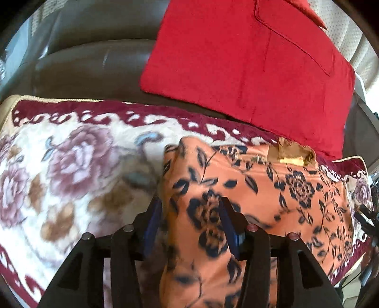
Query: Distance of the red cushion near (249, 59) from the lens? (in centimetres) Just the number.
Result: 25.9
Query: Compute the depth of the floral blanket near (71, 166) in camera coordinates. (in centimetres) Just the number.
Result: 15.8
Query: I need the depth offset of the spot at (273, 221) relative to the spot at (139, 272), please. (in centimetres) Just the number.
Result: 4.0
